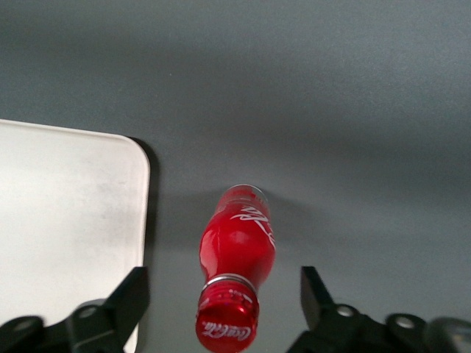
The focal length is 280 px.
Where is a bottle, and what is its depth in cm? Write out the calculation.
Position in the image: (235, 253)
Endpoints: (201, 267), (270, 270)
Size in the image = √((270 - 201)² + (270 - 267)²) = 69 px
Real size ≈ 3.9 cm
Distance from the camera = focal length × real size / size in the image = 280 × 3.9 / 69 = 15.8 cm
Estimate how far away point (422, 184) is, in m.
0.284
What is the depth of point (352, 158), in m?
0.282
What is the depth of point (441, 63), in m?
0.267
